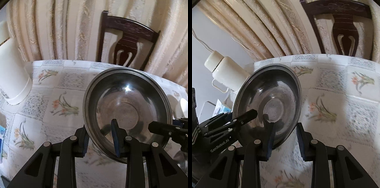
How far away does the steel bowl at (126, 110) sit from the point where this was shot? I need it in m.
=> 0.153 m
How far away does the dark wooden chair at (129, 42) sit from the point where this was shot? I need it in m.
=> 0.477 m
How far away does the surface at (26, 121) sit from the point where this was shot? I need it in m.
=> 0.182 m
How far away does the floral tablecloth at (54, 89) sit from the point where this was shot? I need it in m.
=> 0.251 m
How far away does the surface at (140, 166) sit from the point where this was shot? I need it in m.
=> 0.039 m
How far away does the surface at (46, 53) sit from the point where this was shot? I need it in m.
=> 0.540 m
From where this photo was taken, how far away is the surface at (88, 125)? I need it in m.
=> 0.089 m
